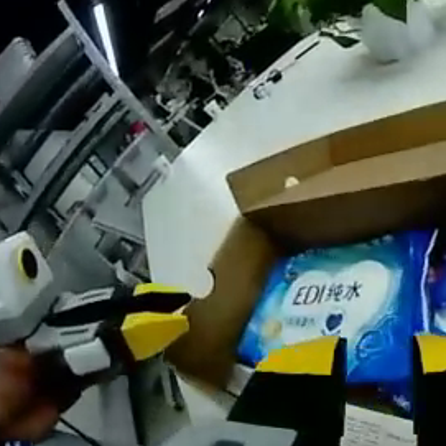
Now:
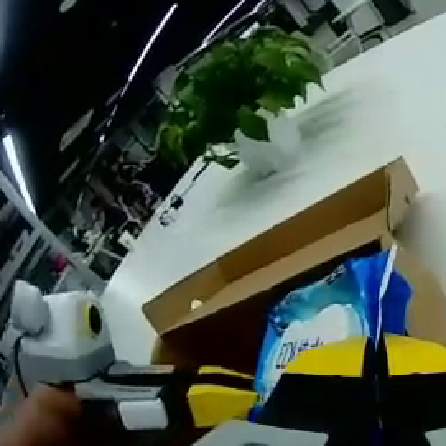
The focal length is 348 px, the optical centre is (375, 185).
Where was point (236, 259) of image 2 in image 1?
[350, 139]
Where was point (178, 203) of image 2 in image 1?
[277, 77]
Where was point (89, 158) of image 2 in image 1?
[184, 32]
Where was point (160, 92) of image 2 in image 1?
out of view
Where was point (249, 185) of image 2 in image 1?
[365, 69]
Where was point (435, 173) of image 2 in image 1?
out of view
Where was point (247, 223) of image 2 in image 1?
[361, 106]
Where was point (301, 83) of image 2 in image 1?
out of view
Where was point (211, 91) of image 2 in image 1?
out of view
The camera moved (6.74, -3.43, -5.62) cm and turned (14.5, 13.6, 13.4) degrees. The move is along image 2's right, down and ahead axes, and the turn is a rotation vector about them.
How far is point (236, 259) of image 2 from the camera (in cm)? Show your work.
Same point in image 1: (350, 139)
Lens distortion: too large to triangulate
Estimated depth ≈ 42.7 cm
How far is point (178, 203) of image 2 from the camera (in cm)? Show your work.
Same point in image 1: (277, 77)
Lens distortion: too large to triangulate
Estimated depth ≈ 116.5 cm
